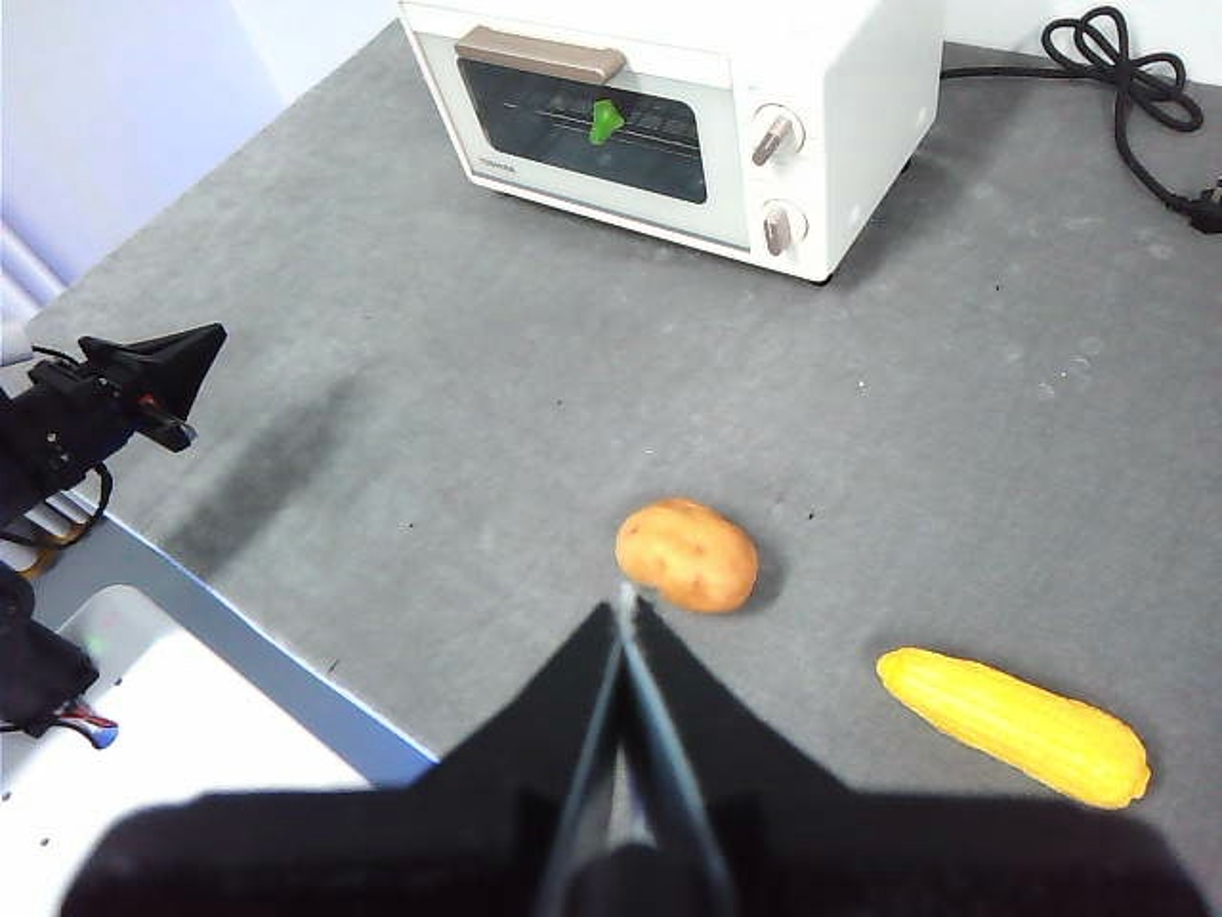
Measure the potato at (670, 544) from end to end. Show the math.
Physical size ≈ 8.7 cm
Edge pixels: (625, 522), (753, 586)
Size in pixels = √((753 - 625)² + (586 - 522)²) = 143 px
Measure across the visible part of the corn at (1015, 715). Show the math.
Physical size ≈ 4.0 cm
Edge pixels: (998, 757), (1029, 685)
Size in pixels = √((1029 - 998)² + (757 - 685)²) = 78 px
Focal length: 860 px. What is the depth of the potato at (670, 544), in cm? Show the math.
Depth = focal length × physical size / size in pixels = 860 × 8.7 / 143 = 52.3 cm
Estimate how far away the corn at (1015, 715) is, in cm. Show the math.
Depth = focal length × physical size / size in pixels = 860 × 4.0 / 78 = 44.1 cm
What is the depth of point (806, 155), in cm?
55.5
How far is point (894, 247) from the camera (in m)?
0.68
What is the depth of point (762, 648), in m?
0.52
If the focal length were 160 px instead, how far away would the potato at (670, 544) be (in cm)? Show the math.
Depth = focal length × physical size / size in pixels = 160 × 8.7 / 143 = 9.7 cm
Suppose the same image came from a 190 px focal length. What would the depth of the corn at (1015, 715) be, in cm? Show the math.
Depth = focal length × physical size / size in pixels = 190 × 4.0 / 78 = 9.7 cm
